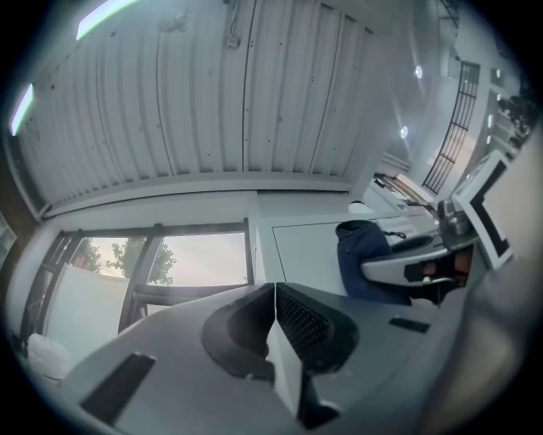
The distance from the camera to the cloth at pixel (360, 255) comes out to 0.14m.
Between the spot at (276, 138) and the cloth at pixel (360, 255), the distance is 1.24m.
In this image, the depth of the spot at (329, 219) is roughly 0.31m.
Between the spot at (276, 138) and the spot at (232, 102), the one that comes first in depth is the spot at (232, 102).
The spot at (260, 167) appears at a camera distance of 1.26m.
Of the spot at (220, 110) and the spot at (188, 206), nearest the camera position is the spot at (220, 110).
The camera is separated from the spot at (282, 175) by 1.26m.
